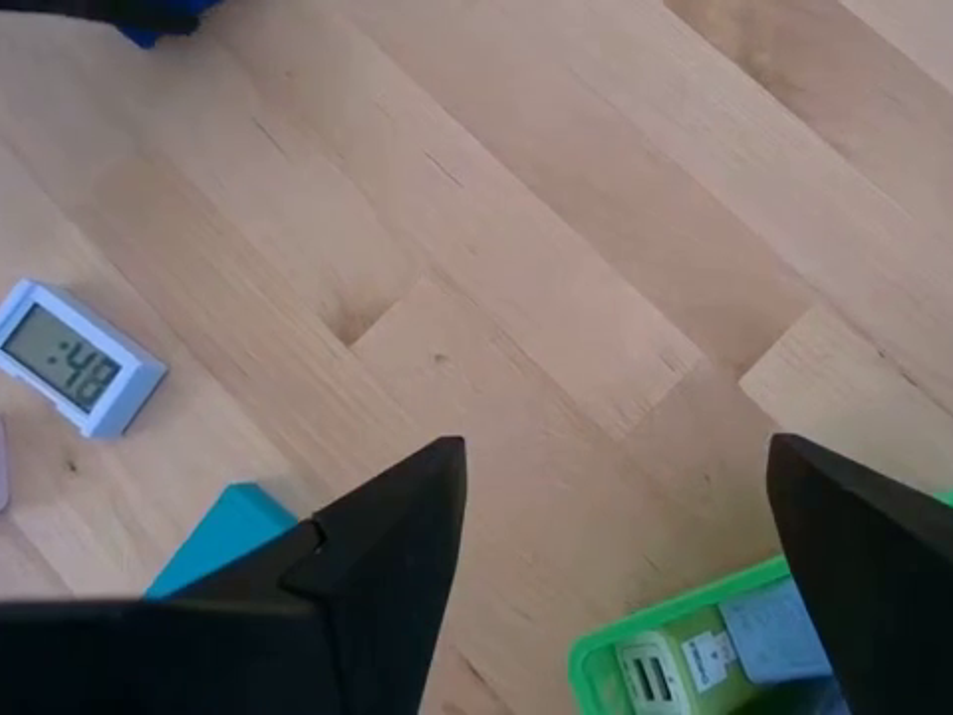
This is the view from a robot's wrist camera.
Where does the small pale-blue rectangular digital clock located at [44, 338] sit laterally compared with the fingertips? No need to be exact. left 21 cm
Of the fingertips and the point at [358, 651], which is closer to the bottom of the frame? the point at [358, 651]
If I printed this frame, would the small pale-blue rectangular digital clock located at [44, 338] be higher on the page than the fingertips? yes
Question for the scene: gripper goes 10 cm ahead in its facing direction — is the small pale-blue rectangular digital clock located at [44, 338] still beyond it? yes
